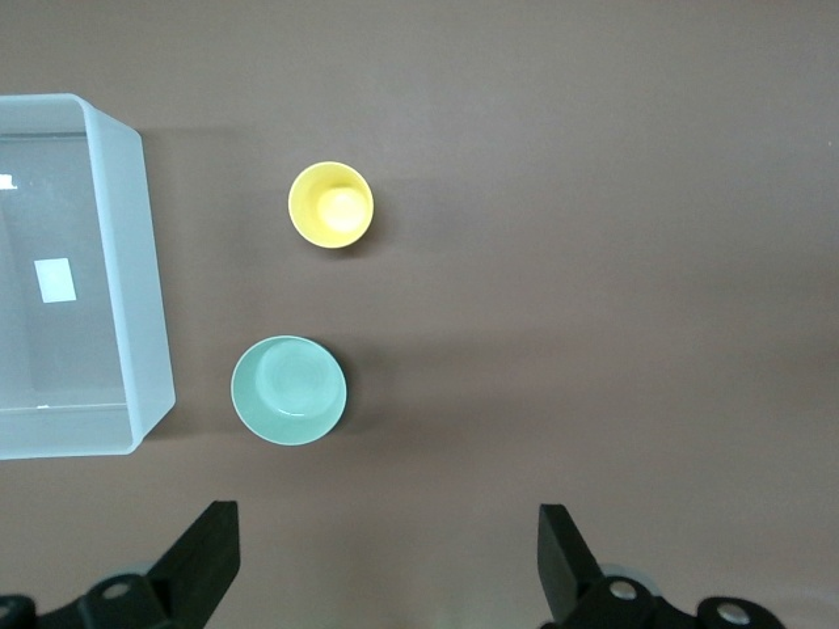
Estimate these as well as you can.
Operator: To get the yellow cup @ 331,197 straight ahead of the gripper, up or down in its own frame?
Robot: Up.
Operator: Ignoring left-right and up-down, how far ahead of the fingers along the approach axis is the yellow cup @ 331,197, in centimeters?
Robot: 38.3 cm.
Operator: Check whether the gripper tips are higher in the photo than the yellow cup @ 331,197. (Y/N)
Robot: N.
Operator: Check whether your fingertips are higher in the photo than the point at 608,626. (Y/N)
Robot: Y.
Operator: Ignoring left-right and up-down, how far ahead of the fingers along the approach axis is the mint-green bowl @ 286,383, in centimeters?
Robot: 41.0 cm.
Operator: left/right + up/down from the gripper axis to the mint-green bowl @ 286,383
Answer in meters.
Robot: Left: 0.146 m, down: 0.046 m.
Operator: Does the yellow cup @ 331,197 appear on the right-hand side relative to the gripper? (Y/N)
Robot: N.
